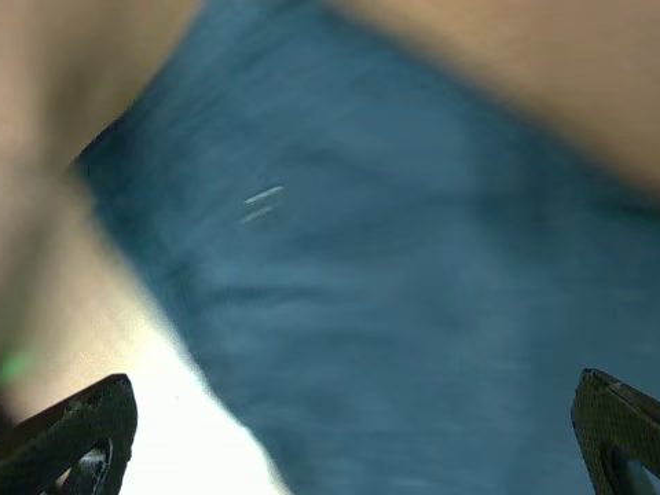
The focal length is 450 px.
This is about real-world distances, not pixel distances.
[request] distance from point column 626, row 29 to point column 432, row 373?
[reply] about 23.3 centimeters
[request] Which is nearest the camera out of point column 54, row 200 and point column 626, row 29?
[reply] point column 626, row 29
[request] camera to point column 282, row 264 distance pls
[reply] about 30.1 centimeters
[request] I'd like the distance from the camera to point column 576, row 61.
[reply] about 25.2 centimeters
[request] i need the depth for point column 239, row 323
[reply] about 31.0 centimeters
